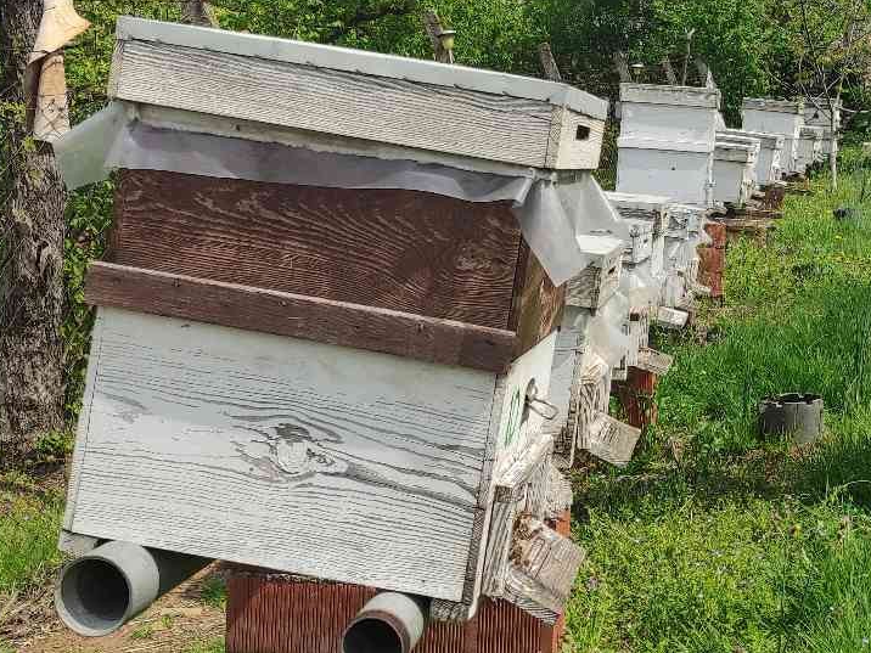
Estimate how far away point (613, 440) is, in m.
4.02
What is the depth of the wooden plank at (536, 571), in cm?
237.7
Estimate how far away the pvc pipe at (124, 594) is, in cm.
215.8
